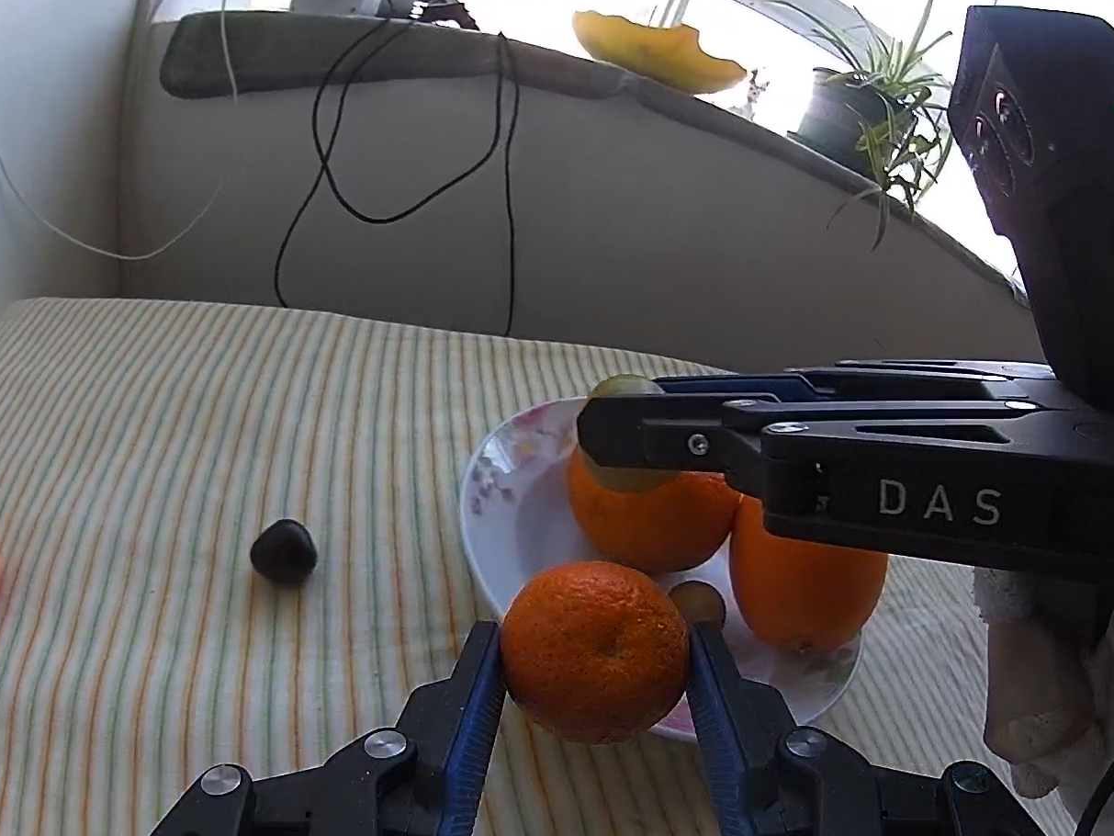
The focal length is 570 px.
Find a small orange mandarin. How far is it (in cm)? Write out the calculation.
Location: (596, 650)
Edge pixels: (501, 652), (688, 652)
Apparent size = 688 - 501 = 187 px
Real size ≈ 3.7 cm
Depth = focal length × real size / apparent size = 570 × 3.7 / 187 = 11.3 cm
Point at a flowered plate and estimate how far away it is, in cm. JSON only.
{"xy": [490, 469], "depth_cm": 22.2}
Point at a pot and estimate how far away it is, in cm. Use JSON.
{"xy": [870, 111], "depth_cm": 43.2}
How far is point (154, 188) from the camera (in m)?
0.347
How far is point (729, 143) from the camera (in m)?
0.465
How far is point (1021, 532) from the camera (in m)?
0.065
